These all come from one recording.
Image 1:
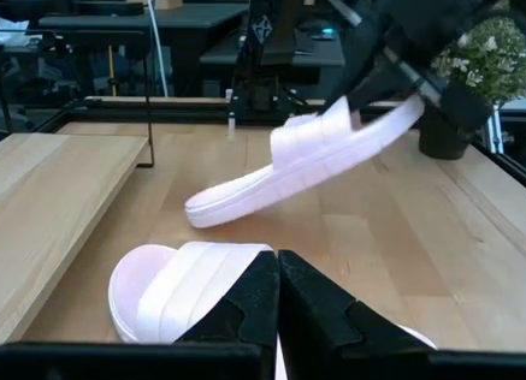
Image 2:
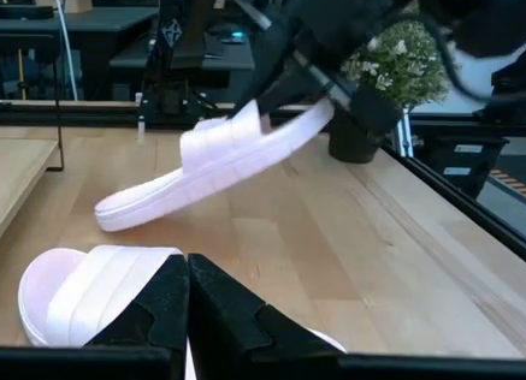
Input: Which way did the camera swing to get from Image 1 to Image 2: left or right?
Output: Right
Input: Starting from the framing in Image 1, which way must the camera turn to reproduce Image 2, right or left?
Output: Right
